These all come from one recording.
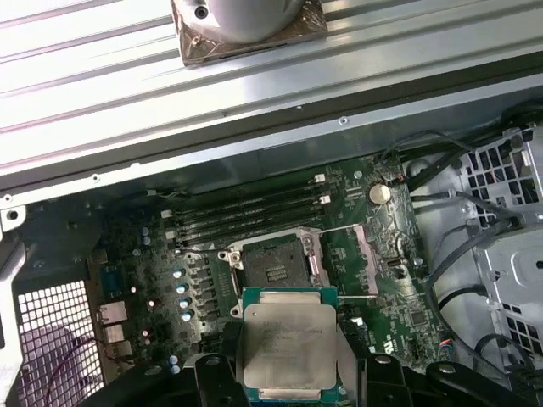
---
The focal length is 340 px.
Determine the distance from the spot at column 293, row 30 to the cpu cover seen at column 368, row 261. ~9.9in
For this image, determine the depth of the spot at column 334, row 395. ~6.1in
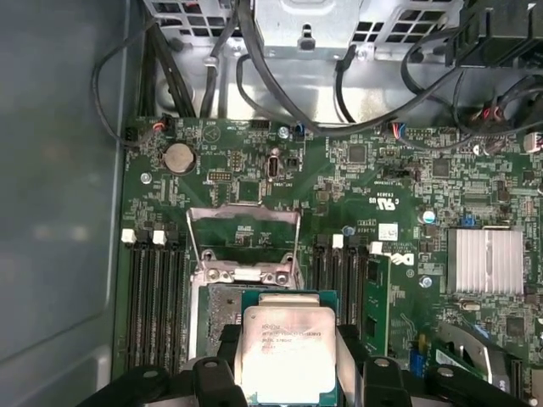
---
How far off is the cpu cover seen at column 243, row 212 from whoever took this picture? ~9.2in
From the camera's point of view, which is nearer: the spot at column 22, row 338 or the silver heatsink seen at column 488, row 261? the spot at column 22, row 338
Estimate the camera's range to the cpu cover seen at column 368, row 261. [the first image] ~12.4in
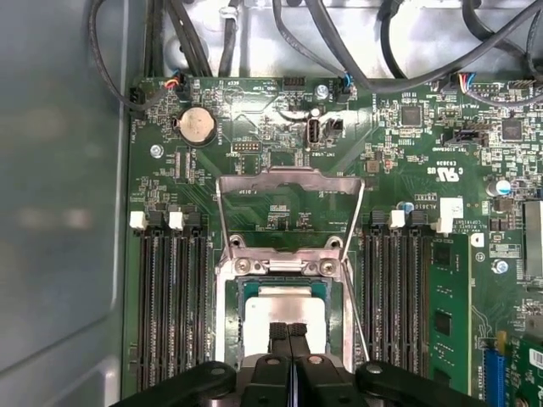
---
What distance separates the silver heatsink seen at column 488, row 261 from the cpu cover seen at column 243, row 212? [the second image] ~6.4in
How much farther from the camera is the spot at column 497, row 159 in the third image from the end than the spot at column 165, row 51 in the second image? 1.5in
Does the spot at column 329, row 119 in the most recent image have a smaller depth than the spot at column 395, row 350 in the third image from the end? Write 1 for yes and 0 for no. 1
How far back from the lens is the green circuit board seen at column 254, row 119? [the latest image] ~7.6in
